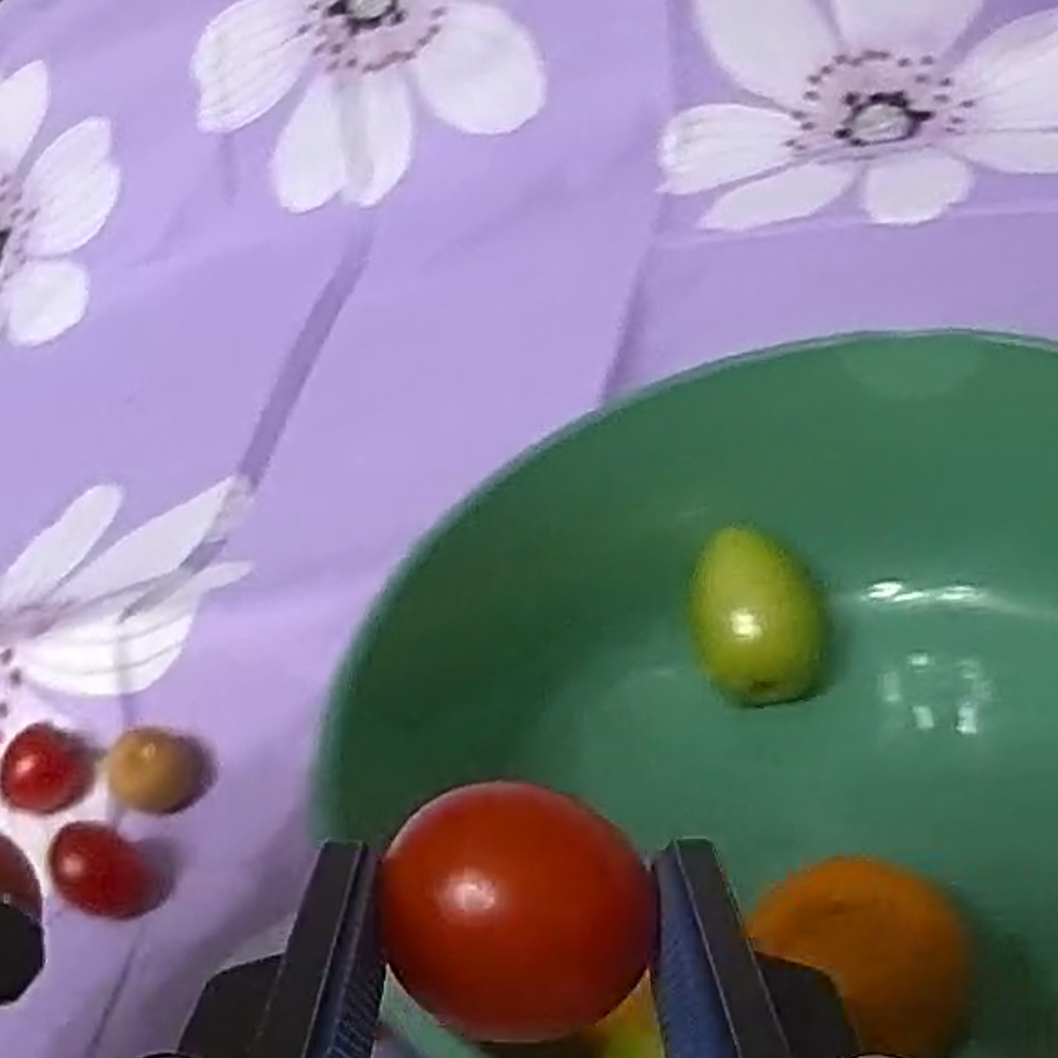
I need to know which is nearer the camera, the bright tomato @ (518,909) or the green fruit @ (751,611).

The bright tomato

